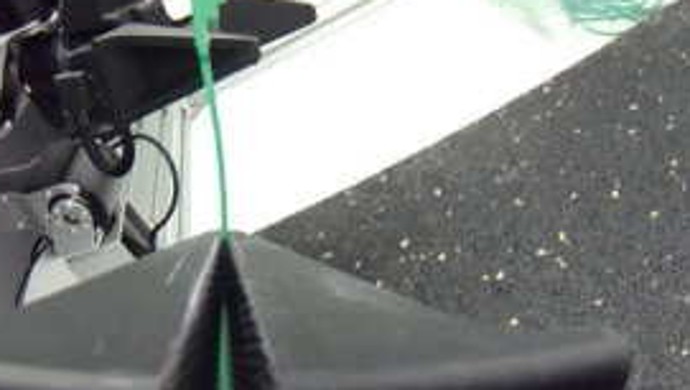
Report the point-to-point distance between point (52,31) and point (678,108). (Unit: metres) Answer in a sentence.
Point (52,31) and point (678,108) sit about 0.464 m from each other.
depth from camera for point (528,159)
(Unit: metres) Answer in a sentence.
Looking through the camera, point (528,159) is about 0.446 m away.
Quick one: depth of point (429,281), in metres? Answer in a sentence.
From the lens, point (429,281) is about 0.404 m away.
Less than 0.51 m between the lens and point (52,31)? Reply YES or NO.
YES.
